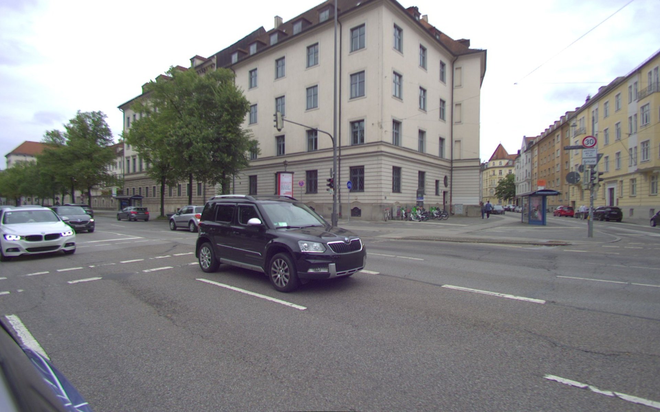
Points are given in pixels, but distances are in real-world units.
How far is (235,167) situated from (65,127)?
38920mm

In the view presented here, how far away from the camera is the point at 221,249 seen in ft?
23.0

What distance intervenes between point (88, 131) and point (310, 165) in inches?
1548

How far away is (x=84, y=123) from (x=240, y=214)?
5693 cm

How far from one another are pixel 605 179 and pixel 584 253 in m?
50.5

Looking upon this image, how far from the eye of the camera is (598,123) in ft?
168

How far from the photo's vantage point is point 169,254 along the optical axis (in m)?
9.98

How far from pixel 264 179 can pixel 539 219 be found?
26.6 metres

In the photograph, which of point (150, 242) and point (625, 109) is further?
point (625, 109)

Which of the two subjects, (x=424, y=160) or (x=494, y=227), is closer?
(x=494, y=227)

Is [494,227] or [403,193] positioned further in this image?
[403,193]

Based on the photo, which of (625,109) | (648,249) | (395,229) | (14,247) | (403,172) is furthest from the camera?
(625,109)

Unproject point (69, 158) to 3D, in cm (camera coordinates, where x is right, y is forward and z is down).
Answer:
(-3758, 5041, -657)

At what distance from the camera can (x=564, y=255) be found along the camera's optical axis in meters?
10.2

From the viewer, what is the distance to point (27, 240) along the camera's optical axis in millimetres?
10197

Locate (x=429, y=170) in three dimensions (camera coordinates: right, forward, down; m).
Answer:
(10.87, 35.70, -3.47)

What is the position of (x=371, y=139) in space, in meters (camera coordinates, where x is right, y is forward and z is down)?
(3.98, 29.33, -5.42)

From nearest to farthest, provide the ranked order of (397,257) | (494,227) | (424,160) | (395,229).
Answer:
(397,257) → (395,229) → (494,227) → (424,160)

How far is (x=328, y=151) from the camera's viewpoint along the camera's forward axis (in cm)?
3256

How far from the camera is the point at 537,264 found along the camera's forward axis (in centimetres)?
874

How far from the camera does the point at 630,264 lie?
339 inches

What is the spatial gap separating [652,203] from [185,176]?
4927 cm

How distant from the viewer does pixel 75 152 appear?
165ft
